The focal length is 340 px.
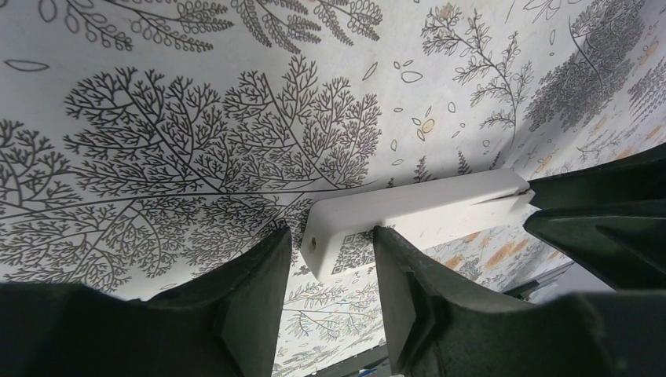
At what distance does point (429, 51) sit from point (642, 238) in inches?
6.26

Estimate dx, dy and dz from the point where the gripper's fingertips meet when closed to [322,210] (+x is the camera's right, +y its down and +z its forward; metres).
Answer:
(-0.003, -0.011, -0.005)

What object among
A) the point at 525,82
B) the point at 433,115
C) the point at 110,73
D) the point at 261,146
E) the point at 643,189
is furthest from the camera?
the point at 643,189

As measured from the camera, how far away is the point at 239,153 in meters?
0.11

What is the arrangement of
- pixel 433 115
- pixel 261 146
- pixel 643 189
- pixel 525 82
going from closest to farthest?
1. pixel 261 146
2. pixel 433 115
3. pixel 525 82
4. pixel 643 189

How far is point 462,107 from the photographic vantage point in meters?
0.16

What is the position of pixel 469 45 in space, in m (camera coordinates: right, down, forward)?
(0.054, -0.059, 0.135)

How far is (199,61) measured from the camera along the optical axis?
0.09 meters

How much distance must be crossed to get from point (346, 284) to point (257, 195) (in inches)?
4.41

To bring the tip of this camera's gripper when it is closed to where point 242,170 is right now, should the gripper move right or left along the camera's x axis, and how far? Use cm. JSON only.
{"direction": "left", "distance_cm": 3.0}

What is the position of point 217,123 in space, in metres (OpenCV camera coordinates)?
(-0.035, -0.020, 0.101)

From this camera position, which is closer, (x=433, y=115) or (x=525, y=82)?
(x=433, y=115)

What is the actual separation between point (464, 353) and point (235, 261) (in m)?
0.07

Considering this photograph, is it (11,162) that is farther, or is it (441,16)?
(441,16)

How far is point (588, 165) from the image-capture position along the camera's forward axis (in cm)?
32.9

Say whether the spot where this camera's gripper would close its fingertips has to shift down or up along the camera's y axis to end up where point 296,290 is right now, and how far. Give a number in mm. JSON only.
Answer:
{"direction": "down", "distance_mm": 37}

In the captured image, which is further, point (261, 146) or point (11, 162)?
point (261, 146)

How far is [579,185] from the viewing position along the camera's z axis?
214 millimetres

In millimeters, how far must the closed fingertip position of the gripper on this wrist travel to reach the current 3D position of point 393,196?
35

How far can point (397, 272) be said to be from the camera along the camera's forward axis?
3.76 inches

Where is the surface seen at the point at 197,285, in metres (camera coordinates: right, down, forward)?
(-0.034, 0.023, 0.083)

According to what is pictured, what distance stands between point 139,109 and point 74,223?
1.62 inches

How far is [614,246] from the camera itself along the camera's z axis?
186 millimetres

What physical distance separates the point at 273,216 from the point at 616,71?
248 mm

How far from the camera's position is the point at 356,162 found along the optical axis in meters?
0.14

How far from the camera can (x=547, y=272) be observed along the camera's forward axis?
634mm

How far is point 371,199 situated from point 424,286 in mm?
75
